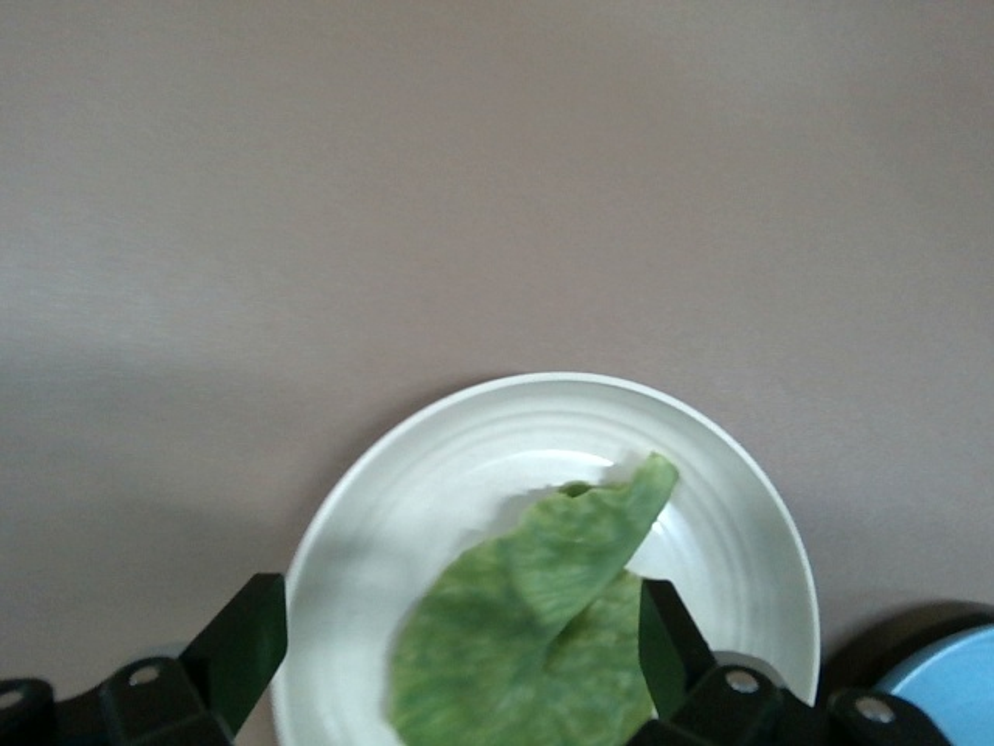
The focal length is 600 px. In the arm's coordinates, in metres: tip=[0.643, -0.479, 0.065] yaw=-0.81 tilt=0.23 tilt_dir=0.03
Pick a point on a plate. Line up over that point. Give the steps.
Plate: pixel (406, 498)
Going straight down, the gripper lands at: (450, 560)
Gap right in the picture ~ -0.016 m
Gap up in the picture ~ 0.022 m
Picture right, in the arm's axes = (cos(yaw), sin(yaw)) = (cos(-0.81), sin(-0.81)) = (0.689, -0.724)
Picture up, in the arm's axes = (-sin(yaw), cos(yaw)) = (0.724, 0.689)
Move = gap right * picture right + gap up * picture up = -0.016 * (0.689, -0.724) + 0.022 * (0.724, 0.689) = (0.005, 0.027) m
Target = tip + move = (0.643, -0.479) + (0.005, 0.027) = (0.648, -0.452) m
Length of the move = sqrt(0.005**2 + 0.027**2) = 0.027 m
Lined up already (within 0.02 m)? 0.027 >= 0.02, so no
